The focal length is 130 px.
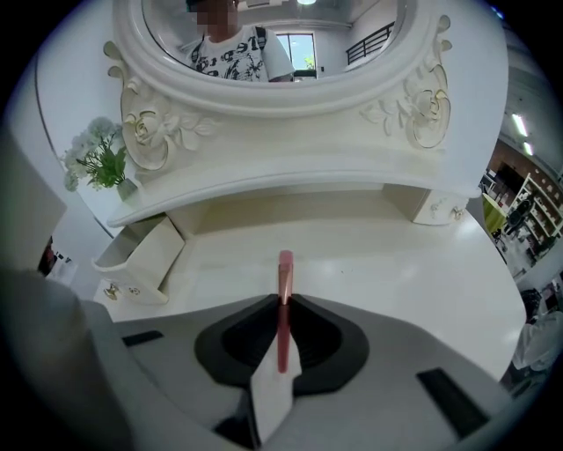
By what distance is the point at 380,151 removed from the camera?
17.0cm

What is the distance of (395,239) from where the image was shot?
0.16 meters

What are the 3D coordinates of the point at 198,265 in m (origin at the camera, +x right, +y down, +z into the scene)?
(-0.120, 0.053, 0.167)

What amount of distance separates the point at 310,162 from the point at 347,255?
0.12 m

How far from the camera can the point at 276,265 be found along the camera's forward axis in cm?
15.8

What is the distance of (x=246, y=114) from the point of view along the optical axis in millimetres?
155

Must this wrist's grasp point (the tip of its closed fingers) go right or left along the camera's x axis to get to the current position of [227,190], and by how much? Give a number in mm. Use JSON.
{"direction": "left", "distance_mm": 50}

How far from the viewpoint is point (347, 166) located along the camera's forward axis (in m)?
0.13

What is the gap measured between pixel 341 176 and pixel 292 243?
0.10m

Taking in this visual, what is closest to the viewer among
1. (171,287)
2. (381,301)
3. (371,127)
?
(381,301)

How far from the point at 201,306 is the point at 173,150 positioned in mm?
263

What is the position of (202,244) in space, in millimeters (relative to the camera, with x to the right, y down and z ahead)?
(-128, 25, 192)

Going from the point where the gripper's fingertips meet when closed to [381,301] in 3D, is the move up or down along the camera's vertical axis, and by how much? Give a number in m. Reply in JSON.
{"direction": "down", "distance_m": 0.026}

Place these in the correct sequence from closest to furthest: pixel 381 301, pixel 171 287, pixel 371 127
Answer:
1. pixel 381 301
2. pixel 171 287
3. pixel 371 127

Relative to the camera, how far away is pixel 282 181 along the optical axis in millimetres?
126

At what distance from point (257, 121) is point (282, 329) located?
0.26 meters

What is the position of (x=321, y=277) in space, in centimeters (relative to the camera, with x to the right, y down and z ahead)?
(4.3, 5.5, 14.3)

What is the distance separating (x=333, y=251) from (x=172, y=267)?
237mm

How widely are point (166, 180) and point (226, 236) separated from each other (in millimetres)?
159

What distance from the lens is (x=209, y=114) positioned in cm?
15.2

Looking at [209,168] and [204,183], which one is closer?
[204,183]

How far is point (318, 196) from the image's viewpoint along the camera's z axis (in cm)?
24.1

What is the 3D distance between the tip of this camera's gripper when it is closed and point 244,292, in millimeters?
52

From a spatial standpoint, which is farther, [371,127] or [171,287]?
[371,127]

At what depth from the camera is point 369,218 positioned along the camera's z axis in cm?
19.3

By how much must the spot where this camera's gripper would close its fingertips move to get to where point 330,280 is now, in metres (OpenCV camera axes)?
(0.059, 0.005, 0.032)

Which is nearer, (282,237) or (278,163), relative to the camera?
(278,163)
